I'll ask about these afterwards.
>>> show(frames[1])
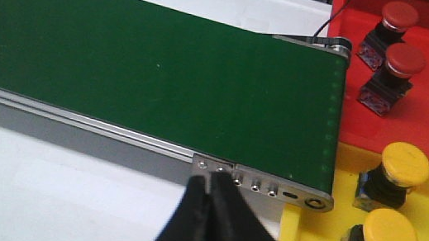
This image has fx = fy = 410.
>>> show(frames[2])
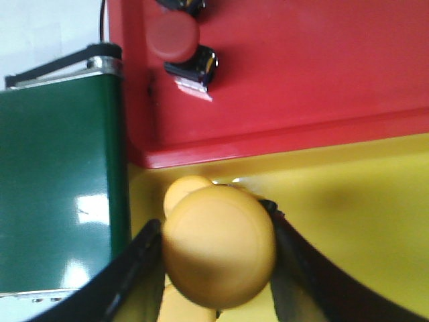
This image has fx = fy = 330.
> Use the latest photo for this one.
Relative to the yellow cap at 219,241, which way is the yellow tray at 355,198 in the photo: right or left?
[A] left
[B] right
B
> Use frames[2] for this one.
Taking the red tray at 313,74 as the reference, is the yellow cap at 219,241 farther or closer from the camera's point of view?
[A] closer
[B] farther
A
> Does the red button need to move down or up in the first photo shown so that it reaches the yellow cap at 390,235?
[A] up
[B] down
B
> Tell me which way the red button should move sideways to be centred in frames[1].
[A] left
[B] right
A
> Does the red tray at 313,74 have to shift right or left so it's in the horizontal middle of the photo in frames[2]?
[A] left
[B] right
A
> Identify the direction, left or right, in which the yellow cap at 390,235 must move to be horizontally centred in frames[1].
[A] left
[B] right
A
